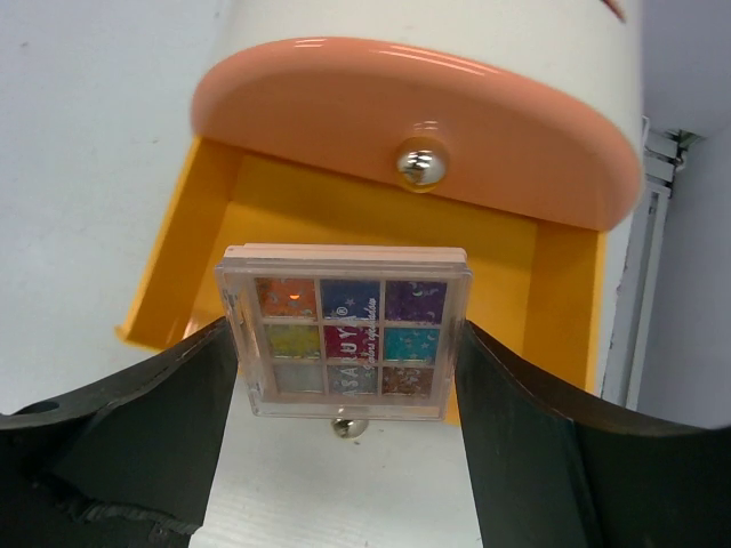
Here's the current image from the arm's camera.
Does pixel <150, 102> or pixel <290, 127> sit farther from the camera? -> pixel <150, 102>
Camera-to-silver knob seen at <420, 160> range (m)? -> 0.179
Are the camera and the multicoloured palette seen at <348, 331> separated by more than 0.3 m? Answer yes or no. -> no
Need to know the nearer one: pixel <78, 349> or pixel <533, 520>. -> pixel <533, 520>
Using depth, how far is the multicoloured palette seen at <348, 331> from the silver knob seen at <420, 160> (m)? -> 0.078
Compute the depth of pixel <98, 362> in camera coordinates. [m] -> 0.348
